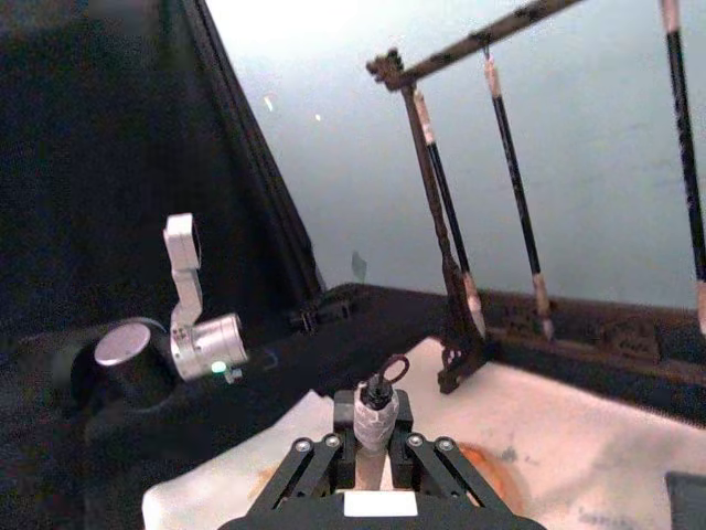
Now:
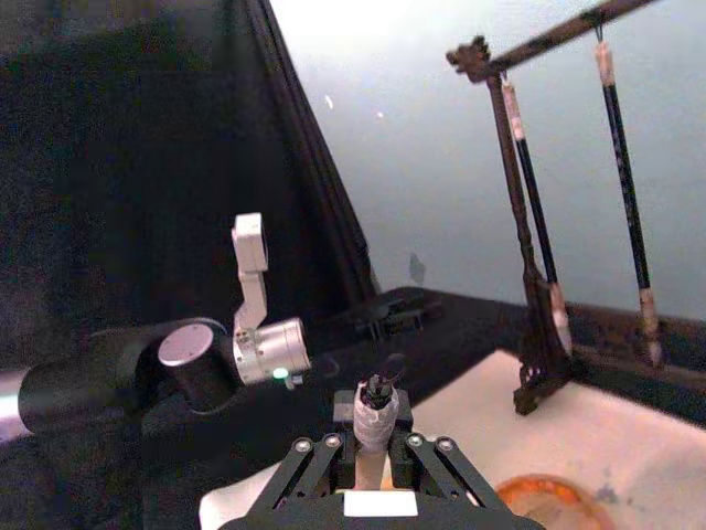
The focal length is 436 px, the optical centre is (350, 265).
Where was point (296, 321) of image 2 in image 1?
[232, 317]
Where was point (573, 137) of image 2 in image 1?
[487, 139]
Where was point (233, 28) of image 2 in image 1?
[168, 27]
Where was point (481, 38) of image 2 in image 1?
[394, 51]
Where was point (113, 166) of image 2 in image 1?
[43, 167]
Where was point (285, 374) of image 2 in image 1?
[223, 368]
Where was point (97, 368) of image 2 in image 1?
[30, 372]
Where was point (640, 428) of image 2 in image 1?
[541, 397]
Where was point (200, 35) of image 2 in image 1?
[133, 34]
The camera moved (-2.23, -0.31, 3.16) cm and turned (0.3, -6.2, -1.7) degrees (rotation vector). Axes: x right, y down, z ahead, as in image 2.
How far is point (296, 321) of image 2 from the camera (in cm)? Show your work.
In image 1: (232, 317)
Lens distortion: small
Corrected for the turn = (232, 317) rotated by (-0.3, 6.2, 1.7) degrees = (280, 315)
Disparity in x = 280 - 296 = -16 px
Pixels from centre = 280 - 350 = -70 px
Depth = (focal length * move right - pixels from centre * move ahead) / disparity = (436 * (-2.23) - (-70) * 3.16) / (-16) = (-972.28 - (-221.2)) / (-16) = -751.08 / (-16) = 46.9 cm
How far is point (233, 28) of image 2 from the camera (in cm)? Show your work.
In image 1: (168, 27)
Lens distortion: small
Corrected for the turn = (168, 27) rotated by (-0.3, 6.2, 1.7) degrees = (228, 34)
Disparity in y = 34 - 28 = 6 px, too small to triangulate
Depth: about 100.6 cm
